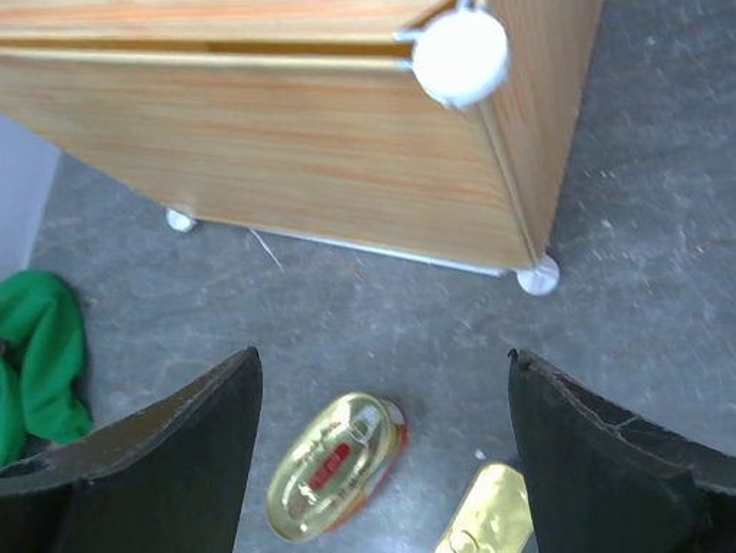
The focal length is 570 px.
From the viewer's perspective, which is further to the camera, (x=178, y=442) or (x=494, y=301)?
(x=494, y=301)

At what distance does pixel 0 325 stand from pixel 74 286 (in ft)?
0.307

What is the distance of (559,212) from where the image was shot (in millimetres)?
498

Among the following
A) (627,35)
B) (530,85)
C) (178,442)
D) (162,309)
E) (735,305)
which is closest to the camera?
(178,442)

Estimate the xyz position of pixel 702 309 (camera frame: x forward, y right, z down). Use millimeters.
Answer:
(432, 264, 26)

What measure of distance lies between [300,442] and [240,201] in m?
0.223

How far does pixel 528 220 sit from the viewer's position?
1.262ft

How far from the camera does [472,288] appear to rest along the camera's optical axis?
0.512m

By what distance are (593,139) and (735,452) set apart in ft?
0.927

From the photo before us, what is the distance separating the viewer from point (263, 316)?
59.4 cm

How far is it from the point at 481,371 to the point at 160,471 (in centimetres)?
43.0

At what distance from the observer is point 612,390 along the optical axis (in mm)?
443

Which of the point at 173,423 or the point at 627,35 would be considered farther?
the point at 627,35

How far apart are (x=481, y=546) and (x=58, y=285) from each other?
1.898ft

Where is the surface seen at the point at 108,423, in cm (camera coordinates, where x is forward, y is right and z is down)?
(64.1, -29.5, 16.8)

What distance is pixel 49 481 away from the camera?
0.217 feet

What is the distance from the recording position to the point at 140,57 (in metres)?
0.291

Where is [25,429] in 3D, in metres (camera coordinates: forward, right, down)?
(0.649, -0.394, 0.176)

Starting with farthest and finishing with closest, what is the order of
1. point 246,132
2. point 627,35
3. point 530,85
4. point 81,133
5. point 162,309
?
point 162,309
point 627,35
point 81,133
point 246,132
point 530,85

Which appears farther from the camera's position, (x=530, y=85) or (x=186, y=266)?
(x=186, y=266)

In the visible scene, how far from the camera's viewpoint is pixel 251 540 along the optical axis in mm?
533

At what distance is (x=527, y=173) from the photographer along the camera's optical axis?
35.7 cm

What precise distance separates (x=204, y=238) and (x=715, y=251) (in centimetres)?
51.3
